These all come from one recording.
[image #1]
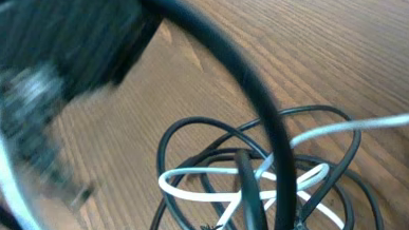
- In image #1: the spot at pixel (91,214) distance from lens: 31 cm
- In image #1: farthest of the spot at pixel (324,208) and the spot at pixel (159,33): The spot at pixel (159,33)
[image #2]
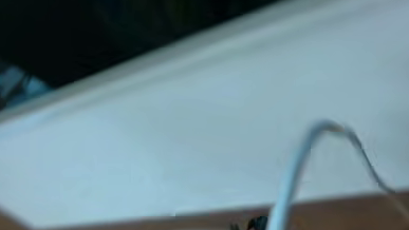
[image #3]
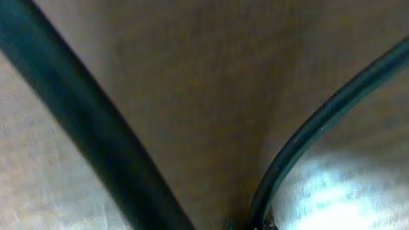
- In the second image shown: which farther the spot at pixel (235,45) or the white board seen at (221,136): The white board seen at (221,136)
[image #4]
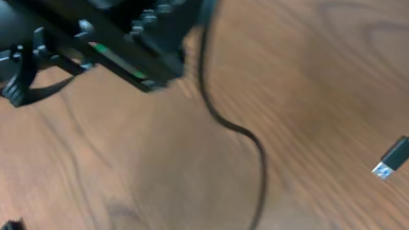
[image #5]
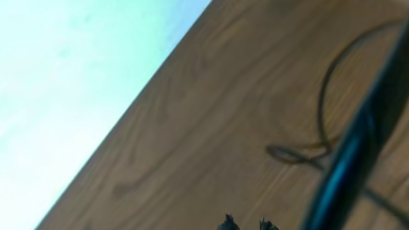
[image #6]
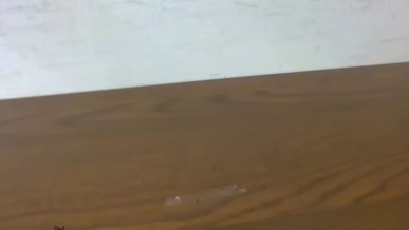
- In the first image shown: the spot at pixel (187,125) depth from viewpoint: 34 cm
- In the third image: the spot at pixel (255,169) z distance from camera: 9 cm
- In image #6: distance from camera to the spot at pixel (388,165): 38 cm
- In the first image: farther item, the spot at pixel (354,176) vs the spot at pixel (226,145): The spot at pixel (226,145)
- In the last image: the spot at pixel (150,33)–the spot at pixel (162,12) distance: 4 cm
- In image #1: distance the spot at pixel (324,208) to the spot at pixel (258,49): 20 cm
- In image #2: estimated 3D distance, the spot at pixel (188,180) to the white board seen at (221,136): 17 cm
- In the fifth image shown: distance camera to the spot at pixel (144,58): 47 cm
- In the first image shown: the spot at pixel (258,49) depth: 37 cm
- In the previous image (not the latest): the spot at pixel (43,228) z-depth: 50 cm
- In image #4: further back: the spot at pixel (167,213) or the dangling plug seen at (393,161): The spot at pixel (167,213)
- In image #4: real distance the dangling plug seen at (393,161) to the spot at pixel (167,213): 32 cm
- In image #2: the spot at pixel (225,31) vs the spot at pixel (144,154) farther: The spot at pixel (144,154)
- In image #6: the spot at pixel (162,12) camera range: 57 cm
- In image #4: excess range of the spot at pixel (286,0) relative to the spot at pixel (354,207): 19 cm
